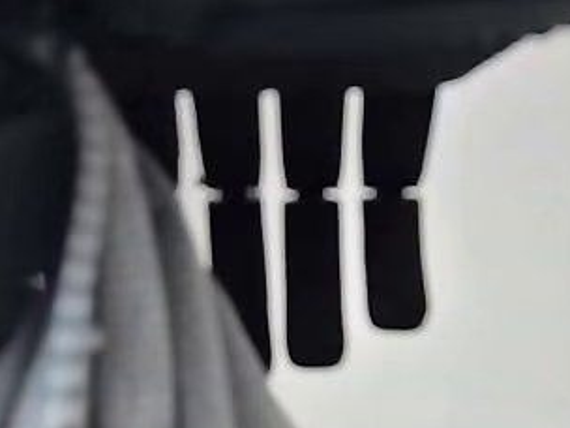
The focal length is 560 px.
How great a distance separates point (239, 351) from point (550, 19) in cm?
6.5

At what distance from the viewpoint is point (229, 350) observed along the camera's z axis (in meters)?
0.065

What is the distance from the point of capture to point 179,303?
6.3cm

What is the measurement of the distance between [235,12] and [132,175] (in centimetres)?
2.3

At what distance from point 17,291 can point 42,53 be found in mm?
23

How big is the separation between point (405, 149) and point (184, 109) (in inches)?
2.72

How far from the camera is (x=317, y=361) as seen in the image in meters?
0.124

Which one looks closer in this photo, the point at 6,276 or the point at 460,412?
the point at 6,276

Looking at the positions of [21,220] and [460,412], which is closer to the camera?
[21,220]

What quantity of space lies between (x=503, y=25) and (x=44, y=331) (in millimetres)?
68

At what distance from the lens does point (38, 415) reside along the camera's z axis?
0.053 m

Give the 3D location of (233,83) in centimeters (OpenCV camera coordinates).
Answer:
(-0.8, -1.9, 8.3)

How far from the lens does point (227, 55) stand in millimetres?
73

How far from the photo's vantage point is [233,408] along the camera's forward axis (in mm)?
66

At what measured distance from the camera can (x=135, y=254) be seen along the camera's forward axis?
0.195ft

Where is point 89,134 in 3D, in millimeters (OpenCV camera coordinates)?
(-20, -8, 58)

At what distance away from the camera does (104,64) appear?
0.224ft

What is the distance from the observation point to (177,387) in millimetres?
60

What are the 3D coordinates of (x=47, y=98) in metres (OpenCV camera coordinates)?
(-0.023, -0.011, 0.055)

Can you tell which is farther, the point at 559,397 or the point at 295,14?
the point at 559,397
